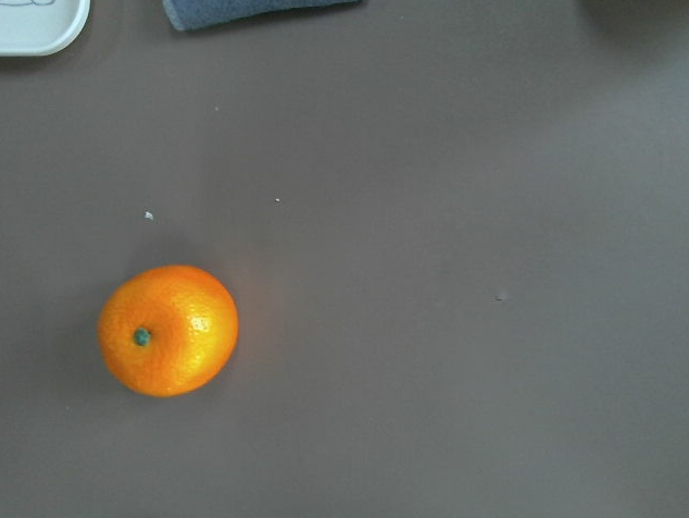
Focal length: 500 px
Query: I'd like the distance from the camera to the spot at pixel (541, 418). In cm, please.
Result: 28.6 cm
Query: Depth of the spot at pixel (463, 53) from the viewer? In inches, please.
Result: 11.4 in
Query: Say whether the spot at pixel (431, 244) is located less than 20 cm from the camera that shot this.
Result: no
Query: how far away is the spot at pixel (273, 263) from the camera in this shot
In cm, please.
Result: 30.8 cm
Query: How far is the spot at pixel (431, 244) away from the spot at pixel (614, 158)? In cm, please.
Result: 11.0 cm
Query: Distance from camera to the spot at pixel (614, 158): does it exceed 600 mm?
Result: no
